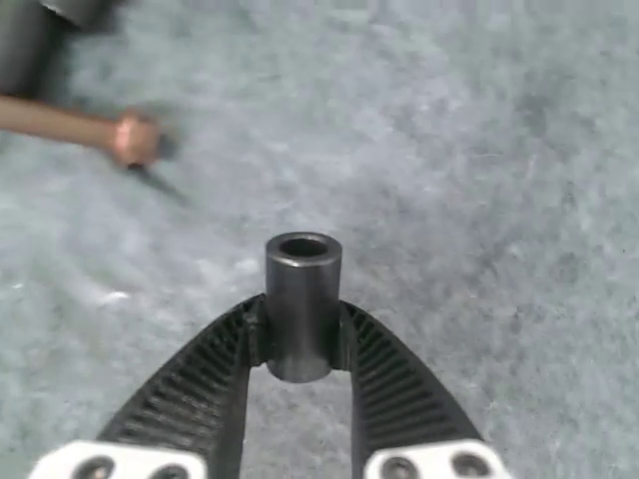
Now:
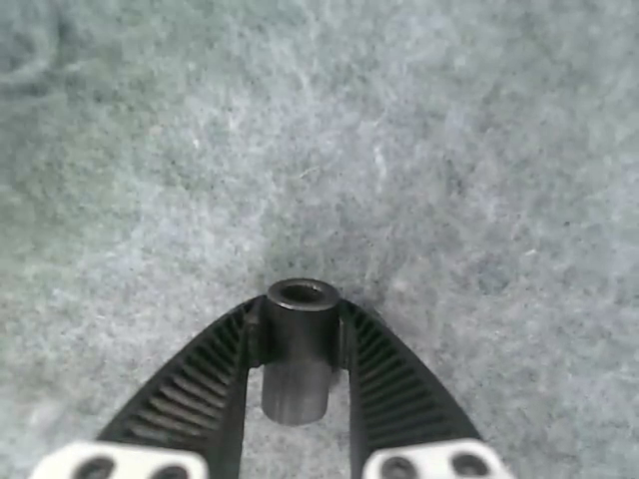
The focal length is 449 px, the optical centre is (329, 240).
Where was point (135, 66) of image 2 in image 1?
[410, 42]
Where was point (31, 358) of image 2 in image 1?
[241, 212]
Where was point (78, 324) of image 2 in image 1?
[287, 200]
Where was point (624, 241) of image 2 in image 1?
out of view
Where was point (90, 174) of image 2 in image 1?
[348, 98]
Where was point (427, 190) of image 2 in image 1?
[553, 195]
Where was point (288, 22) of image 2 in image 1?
[512, 56]
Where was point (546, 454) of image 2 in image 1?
[560, 417]
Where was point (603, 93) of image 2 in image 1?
out of view
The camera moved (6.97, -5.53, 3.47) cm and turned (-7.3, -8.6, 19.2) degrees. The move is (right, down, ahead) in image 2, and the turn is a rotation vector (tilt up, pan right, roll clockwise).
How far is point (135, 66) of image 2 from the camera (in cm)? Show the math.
Same point in image 1: (410, 42)
Lens distortion: small
With the camera's turn undone = (410, 42) rotated by (7.3, 8.6, -19.2) degrees = (401, -67)
Shift in x = 401 - 135 = 266 px
Pixels from centre = 401 - 329 = 72 px
Depth = (focal length * move right - pixels from centre * move ahead) / shift = (449 * 6.97 - 72 * 3.47) / 266 = (3129.53 - 249.84) / 266 = 2879.69 / 266 = 10.8 cm
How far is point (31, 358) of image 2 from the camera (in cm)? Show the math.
Same point in image 1: (241, 212)
Lens distortion: small
With the camera's turn undone = (241, 212) rotated by (7.3, 8.6, -19.2) degrees = (294, 175)
Shift in x = 294 - 31 = 263 px
Pixels from centre = 294 - 329 = -35 px
Depth = (focal length * move right - pixels from centre * move ahead) / shift = (449 * 6.97 - (-35) * 3.47) / 263 = (3129.53 - (-121.45)) / 263 = 3250.98 / 263 = 12.4 cm
